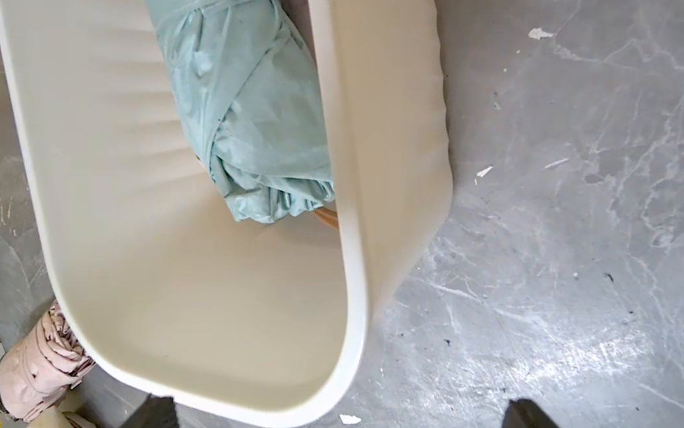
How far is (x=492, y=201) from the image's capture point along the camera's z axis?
23.8 centimetres

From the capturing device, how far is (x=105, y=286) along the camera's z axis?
0.210 meters

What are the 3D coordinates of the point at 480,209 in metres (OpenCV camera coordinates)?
(0.075, -0.003, 0.242)

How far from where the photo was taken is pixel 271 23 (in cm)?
16.9

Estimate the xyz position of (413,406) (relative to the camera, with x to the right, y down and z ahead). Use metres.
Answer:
(0.045, 0.111, 0.292)

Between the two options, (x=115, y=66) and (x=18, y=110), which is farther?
(x=115, y=66)

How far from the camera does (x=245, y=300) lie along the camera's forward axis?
21.8cm

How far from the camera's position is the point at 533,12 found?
0.679 feet

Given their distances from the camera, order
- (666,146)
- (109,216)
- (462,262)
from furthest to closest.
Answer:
(462,262)
(109,216)
(666,146)

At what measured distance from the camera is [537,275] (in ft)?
0.775

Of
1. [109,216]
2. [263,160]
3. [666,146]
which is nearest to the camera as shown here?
[263,160]

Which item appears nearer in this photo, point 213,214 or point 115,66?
point 115,66

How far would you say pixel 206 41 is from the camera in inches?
6.49

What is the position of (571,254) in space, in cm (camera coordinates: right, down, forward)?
(11.4, 1.8, 22.6)

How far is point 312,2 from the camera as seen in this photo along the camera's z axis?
0.105 metres

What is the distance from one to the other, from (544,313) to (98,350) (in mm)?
216

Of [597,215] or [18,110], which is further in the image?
[597,215]

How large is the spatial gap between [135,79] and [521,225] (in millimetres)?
217

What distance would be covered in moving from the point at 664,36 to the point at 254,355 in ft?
0.694

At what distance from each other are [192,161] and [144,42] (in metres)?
0.067

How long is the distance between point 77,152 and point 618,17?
0.837 feet

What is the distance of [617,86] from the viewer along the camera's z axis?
0.199m

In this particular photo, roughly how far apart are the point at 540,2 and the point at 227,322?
20.2 centimetres
